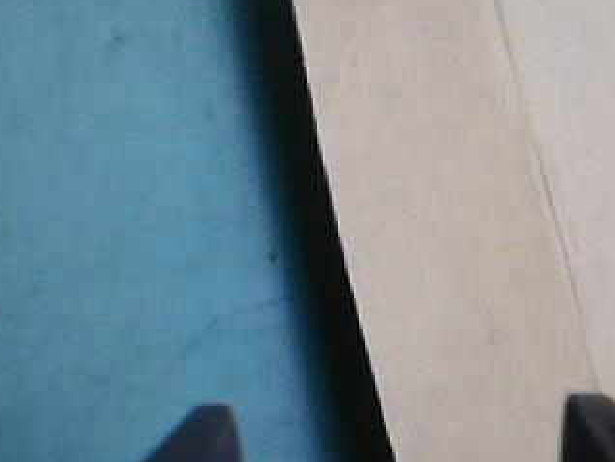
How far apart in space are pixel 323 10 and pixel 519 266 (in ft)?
0.346

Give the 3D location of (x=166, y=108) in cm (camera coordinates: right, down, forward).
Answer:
(-4.0, -3.5, 27.4)

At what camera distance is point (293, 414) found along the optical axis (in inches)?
10.64

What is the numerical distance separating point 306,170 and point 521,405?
10.3cm

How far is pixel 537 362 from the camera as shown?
1.014ft

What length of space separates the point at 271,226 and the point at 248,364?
0.135ft

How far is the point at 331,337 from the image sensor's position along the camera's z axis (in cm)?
28.1

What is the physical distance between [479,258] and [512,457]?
0.064 meters

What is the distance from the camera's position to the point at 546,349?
31.2 centimetres

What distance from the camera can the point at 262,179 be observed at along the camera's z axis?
0.282m

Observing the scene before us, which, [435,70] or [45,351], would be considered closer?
[45,351]

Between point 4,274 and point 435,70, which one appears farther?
point 435,70

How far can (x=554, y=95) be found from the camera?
13.25 inches

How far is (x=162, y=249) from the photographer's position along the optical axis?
265mm

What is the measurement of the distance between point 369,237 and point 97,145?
3.25 inches

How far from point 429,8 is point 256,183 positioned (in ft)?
0.297

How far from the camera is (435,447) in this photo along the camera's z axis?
0.283 meters

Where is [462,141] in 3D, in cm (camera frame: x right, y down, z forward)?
(5.1, -3.0, 31.2)

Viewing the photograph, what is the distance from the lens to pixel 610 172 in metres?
0.342

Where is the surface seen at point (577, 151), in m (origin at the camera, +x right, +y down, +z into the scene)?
(0.098, -0.029, 0.337)
